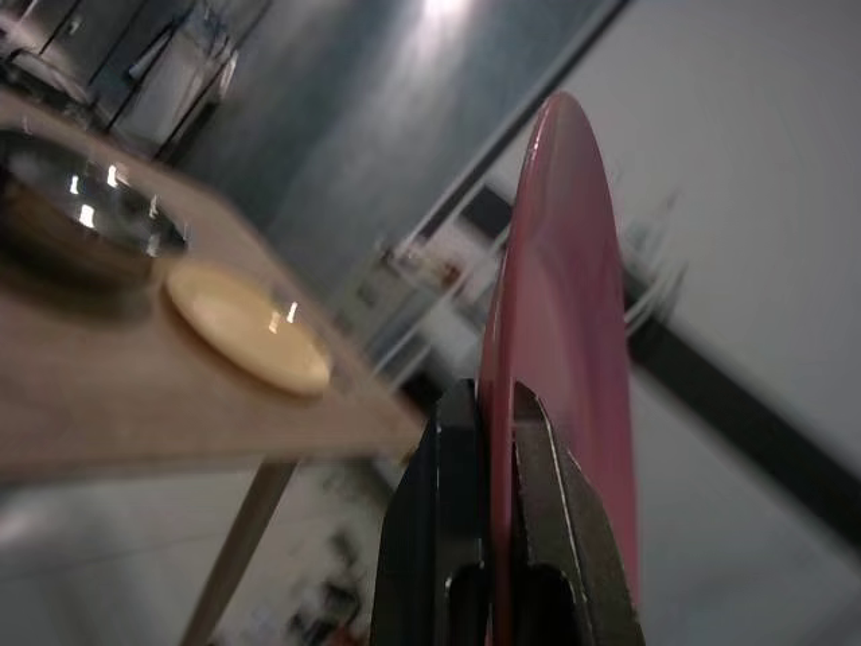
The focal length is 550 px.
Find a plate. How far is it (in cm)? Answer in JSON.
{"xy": [258, 333], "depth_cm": 57.6}
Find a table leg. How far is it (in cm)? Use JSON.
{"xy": [273, 474], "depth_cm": 79.1}
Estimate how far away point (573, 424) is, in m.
0.19
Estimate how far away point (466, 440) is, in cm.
7.9
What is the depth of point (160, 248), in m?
0.50
